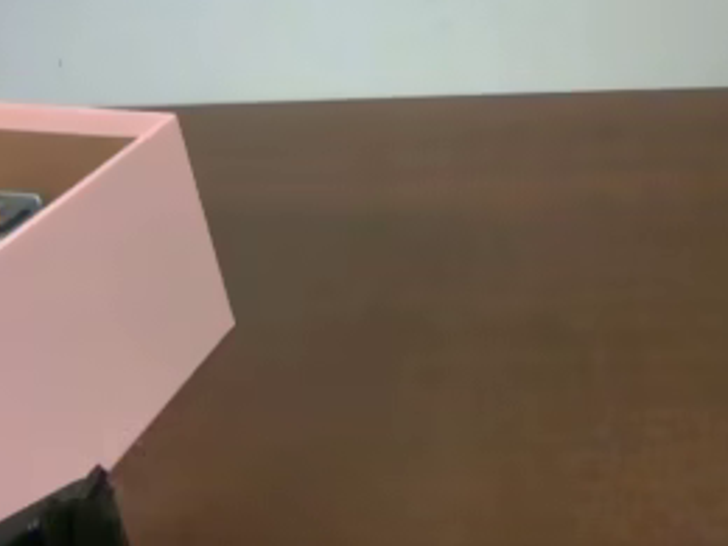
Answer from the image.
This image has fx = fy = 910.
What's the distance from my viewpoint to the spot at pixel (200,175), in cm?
It's roughly 56.4 cm from the lens.
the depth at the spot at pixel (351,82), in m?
Approximately 0.629 m.
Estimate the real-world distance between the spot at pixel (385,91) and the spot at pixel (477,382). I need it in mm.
About 309 mm.
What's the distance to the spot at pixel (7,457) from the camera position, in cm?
Around 32.0 cm.
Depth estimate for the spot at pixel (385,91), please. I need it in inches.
Approximately 24.7 in.
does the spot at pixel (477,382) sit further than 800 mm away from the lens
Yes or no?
No
